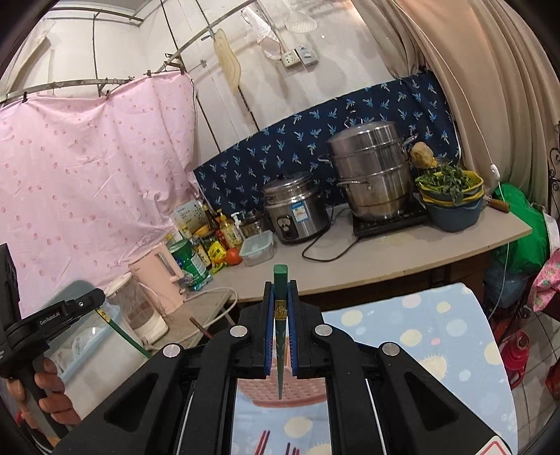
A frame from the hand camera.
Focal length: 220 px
What depth would a depth sensor at the camera report for point (113, 275)?
65.0 cm

Between point (329, 211) and point (438, 103), how far is it?
79.7 cm

Could you estimate how far point (222, 268) is from the camera?
98.2 cm

What's the spatial distance between point (324, 68) and point (412, 90)?
46.2 cm

Which object, point (428, 369) or point (412, 90), has more distance to the camera?
point (412, 90)

Checking: how far is point (438, 103) from my camera right now?
64.0 cm

